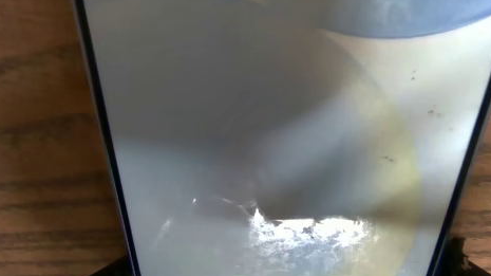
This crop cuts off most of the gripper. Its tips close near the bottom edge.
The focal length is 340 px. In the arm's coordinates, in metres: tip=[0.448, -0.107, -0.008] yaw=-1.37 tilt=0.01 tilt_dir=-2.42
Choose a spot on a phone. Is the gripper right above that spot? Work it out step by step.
Phone: at (295, 76)
Where the gripper would land: (273, 273)
Error right in the image ≈ 0.004 m
Error up in the image ≈ 0.055 m
Image right, in the arm's axes = (cos(yaw), sin(yaw)) = (cos(-1.37), sin(-1.37)) = (0.199, -0.980)
Image up, in the arm's axes = (-sin(yaw), cos(yaw)) = (0.980, 0.199)
Move = error right × image right + error up × image up = 0.004 × (0.199, -0.980) + 0.055 × (0.980, 0.199) = (0.055, 0.007) m
Goal = tip + move = (0.448, -0.107) + (0.055, 0.007) = (0.503, -0.100) m
Distance to move = √(0.055² + 0.007²) = 0.055 m
Lined up (within 0.02 m)? 0.055 ≥ 0.02, so no
